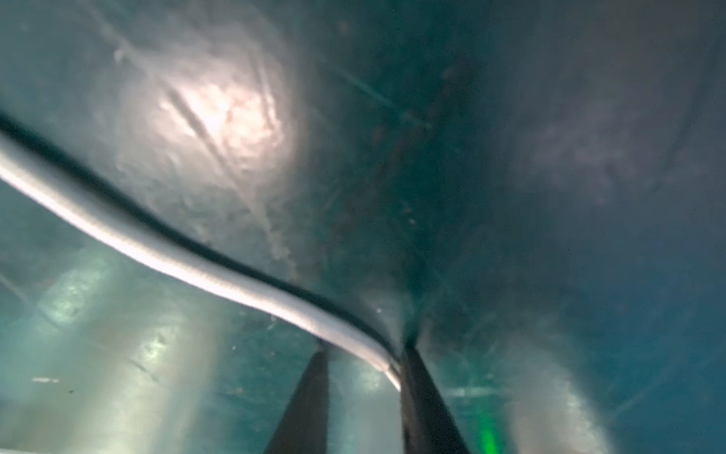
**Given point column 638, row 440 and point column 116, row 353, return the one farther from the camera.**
Point column 638, row 440.

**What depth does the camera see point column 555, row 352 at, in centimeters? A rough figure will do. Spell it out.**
Nine centimetres.

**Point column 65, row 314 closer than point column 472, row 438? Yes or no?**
Yes.

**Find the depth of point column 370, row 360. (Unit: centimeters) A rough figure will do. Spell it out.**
Ten centimetres.

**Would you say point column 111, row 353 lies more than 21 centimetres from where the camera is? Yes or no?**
No.

